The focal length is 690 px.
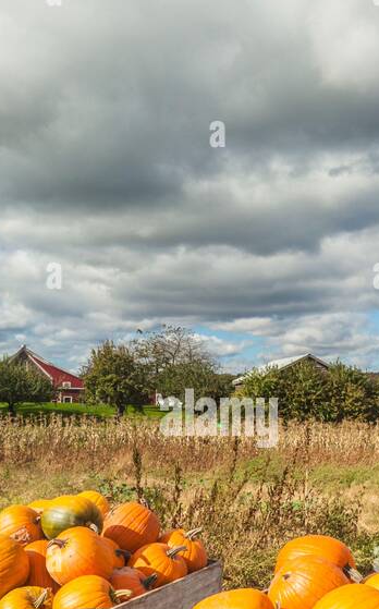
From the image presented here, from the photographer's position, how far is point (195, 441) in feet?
49.5

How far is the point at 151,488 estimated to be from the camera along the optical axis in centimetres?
820

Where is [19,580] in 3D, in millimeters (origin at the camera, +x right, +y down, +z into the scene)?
(-932, 1494, 3522)

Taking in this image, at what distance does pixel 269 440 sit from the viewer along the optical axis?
17.0 m

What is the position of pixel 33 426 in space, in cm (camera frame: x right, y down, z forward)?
(-407, 326, 1779)

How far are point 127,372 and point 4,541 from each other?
138 feet

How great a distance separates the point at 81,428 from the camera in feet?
58.3

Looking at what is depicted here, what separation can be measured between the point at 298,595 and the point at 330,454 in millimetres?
13415

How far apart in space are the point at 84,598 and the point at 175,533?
3.76 feet

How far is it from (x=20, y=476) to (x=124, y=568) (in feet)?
34.5

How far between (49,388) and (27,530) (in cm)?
5162

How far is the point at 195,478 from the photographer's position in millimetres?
11777

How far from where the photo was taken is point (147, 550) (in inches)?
152

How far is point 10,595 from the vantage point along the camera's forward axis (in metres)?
3.34

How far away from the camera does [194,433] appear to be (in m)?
16.0

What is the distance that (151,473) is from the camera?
1290cm

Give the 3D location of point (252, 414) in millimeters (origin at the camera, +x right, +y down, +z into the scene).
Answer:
(2544, 4574, 27535)
